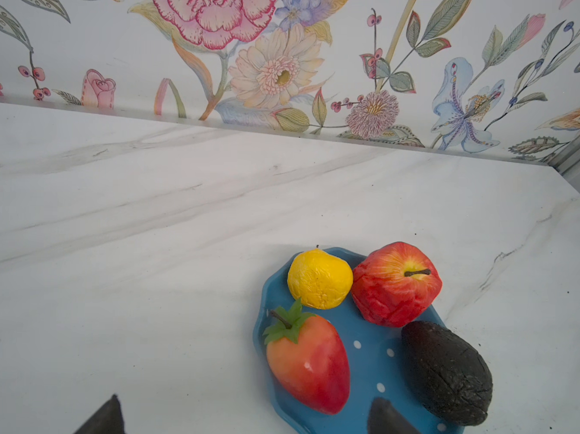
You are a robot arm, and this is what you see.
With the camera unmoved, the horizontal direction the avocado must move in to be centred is left.
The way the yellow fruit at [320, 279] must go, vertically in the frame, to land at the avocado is down.
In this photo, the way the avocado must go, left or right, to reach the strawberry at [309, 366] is left.
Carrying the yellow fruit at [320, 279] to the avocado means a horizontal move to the right in the frame.
